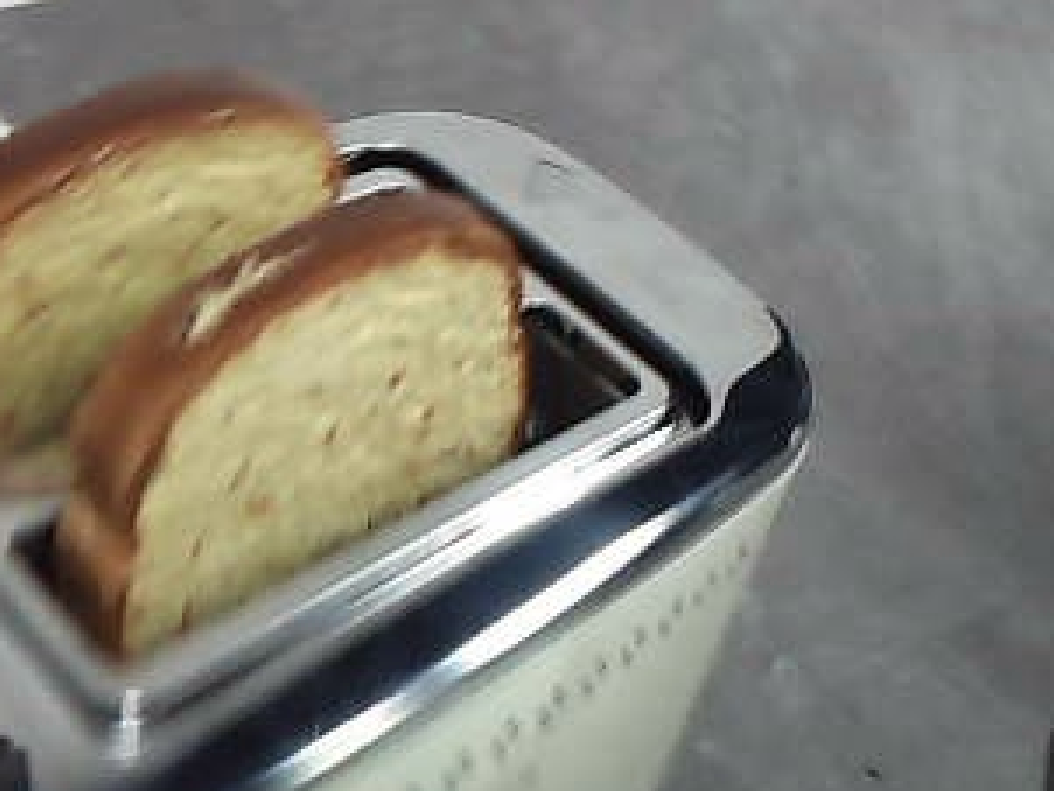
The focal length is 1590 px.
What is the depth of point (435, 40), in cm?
83.2
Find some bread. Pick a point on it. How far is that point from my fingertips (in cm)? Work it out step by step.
Where the fingertips would meet: at (557, 772), depth ≈ 12.3 cm
Bread: at (334, 372), depth ≈ 30.3 cm
Ahead = object depth − fingertip depth = 30.3 − 12.3 = 18.0 cm
Right of the fingertips ≈ -4.1 cm
Down from the fingertips ≈ -3.3 cm
Total distance = √(ahead² + right² + down²) = √(18.0² + (-4.1)² + (-3.3)²) = 18.8 cm
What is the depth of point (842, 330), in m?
0.715
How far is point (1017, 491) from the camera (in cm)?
65.7
